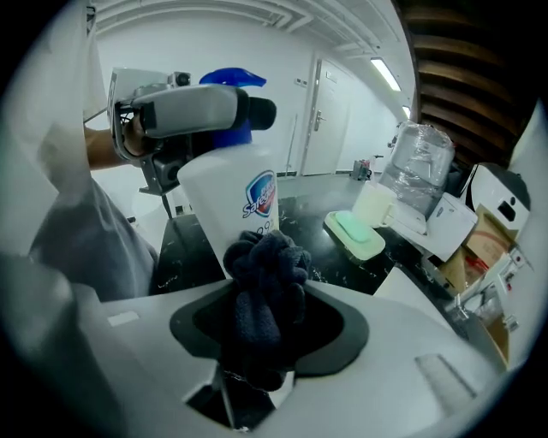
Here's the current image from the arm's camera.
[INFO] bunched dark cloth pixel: x=262, y=278
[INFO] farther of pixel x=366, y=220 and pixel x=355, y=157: Pixel x=355, y=157
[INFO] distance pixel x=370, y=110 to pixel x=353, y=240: 354.1 cm
